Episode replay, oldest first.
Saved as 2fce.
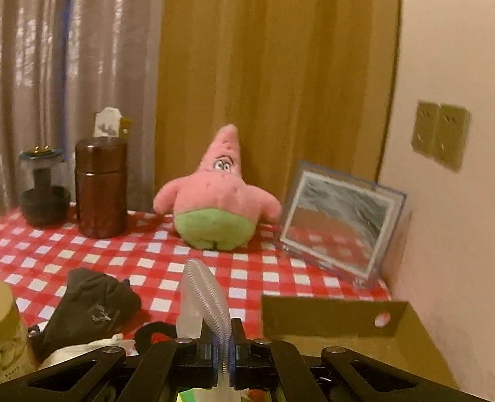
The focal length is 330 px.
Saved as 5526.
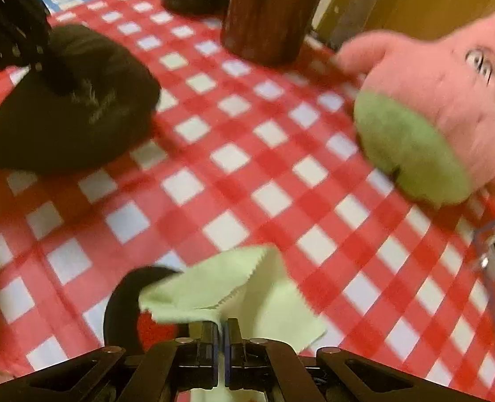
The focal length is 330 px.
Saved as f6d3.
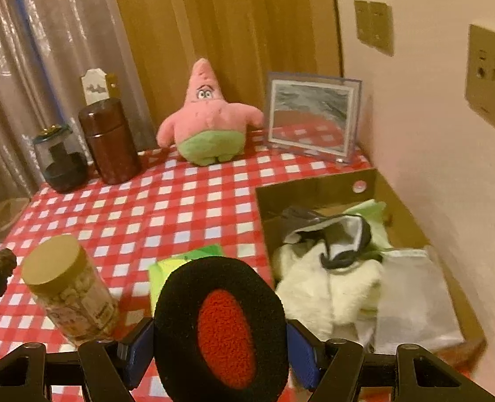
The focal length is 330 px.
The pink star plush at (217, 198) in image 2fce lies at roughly 0.59 m from the camera.
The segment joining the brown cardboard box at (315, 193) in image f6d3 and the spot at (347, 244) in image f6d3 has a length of 0.14 m.
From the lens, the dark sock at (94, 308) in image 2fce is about 0.36 m away.
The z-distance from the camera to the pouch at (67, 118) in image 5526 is 0.23 m.
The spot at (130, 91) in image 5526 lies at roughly 0.25 m from the camera.
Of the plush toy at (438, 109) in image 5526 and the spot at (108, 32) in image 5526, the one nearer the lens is the plush toy at (438, 109) in image 5526.
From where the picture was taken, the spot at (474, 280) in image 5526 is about 0.28 m away.
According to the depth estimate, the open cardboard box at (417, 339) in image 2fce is 0.36 m from the camera.
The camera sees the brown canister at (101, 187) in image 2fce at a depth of 0.60 m.
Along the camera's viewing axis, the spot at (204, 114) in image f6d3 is 0.69 m out.
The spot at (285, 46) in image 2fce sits 0.64 m from the camera.
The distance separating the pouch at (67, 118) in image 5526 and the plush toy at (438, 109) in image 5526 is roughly 0.31 m.
